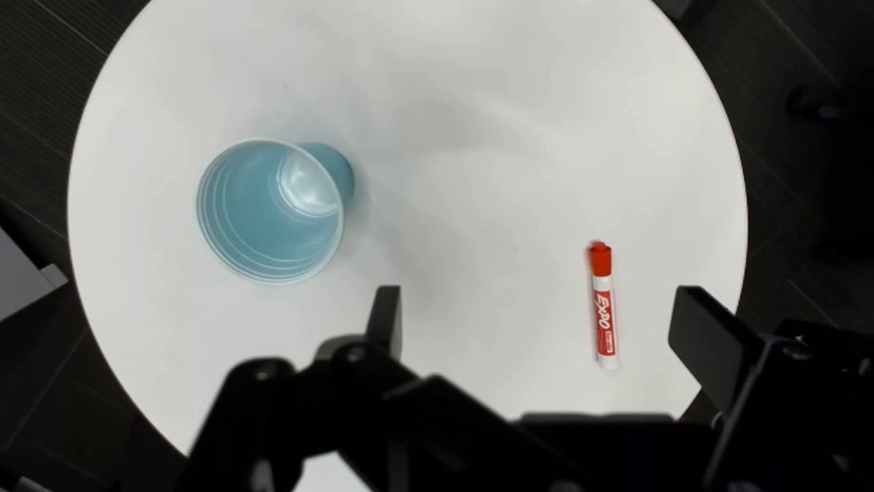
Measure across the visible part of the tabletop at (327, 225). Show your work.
Physical span ≈ 59.5 cm
Endpoints: (68, 225), (746, 225)
Span in the image = 746 − 68 = 678 px
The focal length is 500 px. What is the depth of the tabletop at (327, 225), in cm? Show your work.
Depth = focal length × physical span ÷ span in the image = 500 × 59.5 ÷ 678 = 43.9 cm
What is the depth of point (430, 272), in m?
0.449
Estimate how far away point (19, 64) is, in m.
1.056
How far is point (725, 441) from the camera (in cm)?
7.9
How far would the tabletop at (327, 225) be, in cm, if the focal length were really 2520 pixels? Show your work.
Depth = focal length × physical span ÷ span in the image = 2520 × 59.5 ÷ 678 = 221.2 cm
